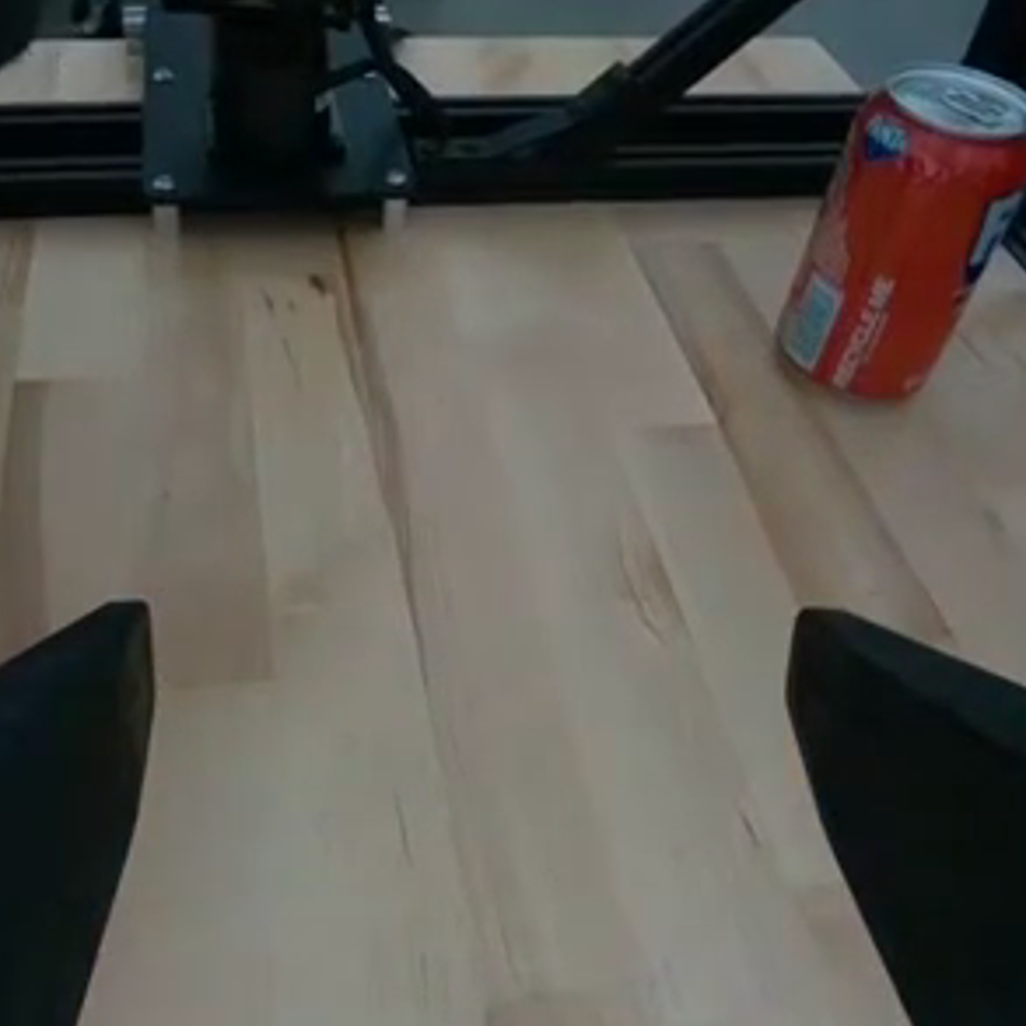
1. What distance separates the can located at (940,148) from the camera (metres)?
Looks like 0.393 metres.
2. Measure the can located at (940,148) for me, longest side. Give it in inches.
Roughly 5.0 inches at its longest.
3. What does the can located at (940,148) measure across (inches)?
About 2.5 inches.
